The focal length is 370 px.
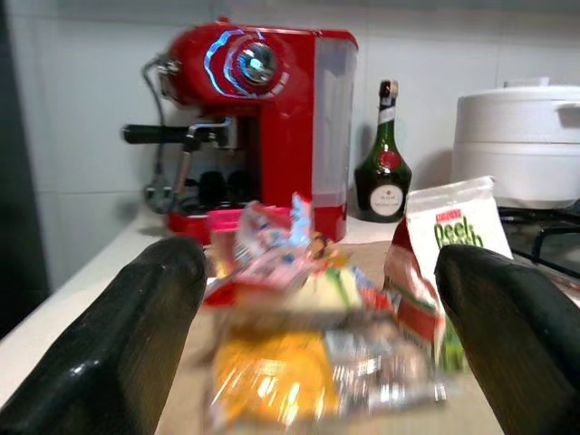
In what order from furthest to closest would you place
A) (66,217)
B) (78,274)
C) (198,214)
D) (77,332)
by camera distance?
(66,217)
(198,214)
(78,274)
(77,332)

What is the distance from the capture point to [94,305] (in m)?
0.066

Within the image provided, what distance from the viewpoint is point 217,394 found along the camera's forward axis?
0.621 ft

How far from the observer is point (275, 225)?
24.7 centimetres

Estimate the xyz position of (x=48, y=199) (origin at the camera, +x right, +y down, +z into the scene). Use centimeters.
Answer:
(-42.1, -3.6, 63.1)

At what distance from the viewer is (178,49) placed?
44.6 cm

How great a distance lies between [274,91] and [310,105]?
50 mm

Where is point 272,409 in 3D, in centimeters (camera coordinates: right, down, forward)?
(-1.1, 9.3, 18.2)

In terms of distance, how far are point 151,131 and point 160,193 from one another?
0.309 feet

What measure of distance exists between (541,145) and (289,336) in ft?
1.590

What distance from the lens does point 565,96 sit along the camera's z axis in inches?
19.32

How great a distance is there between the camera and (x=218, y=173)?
1.987 ft

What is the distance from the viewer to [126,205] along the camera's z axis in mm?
656

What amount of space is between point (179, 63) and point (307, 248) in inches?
13.09

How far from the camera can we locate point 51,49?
59.2 cm

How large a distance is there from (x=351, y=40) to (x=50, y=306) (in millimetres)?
450

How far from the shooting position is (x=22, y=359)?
250mm

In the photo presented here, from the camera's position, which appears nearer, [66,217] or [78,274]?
[78,274]

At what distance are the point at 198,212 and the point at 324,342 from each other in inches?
13.22

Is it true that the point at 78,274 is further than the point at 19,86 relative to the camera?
No

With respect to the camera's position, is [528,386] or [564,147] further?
[564,147]

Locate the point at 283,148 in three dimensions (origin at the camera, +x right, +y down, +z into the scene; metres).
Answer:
(-0.013, -0.093, 0.478)

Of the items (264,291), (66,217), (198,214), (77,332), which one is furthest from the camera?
(66,217)
